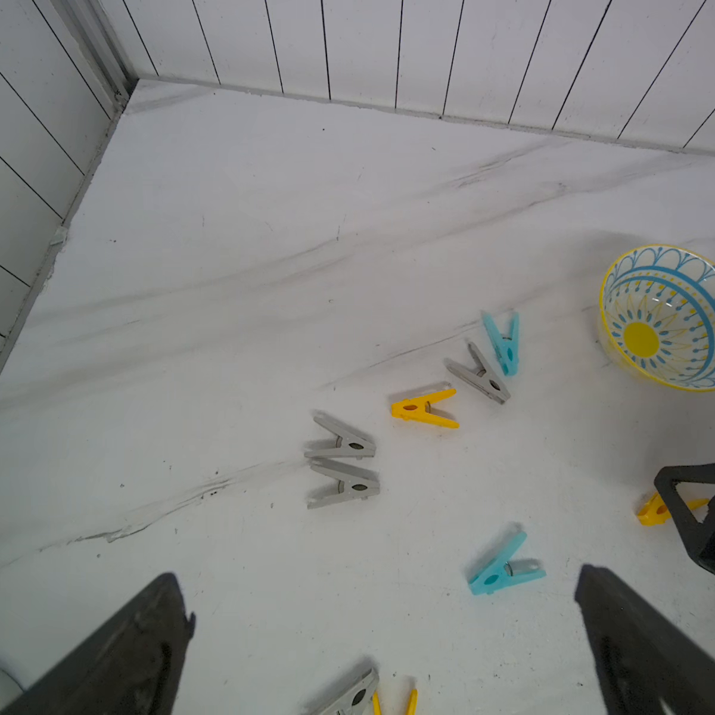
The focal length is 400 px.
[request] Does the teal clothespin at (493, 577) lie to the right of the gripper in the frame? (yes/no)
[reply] yes
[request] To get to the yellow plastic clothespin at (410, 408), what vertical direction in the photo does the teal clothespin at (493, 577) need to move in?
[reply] up
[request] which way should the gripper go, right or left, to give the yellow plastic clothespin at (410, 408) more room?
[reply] left
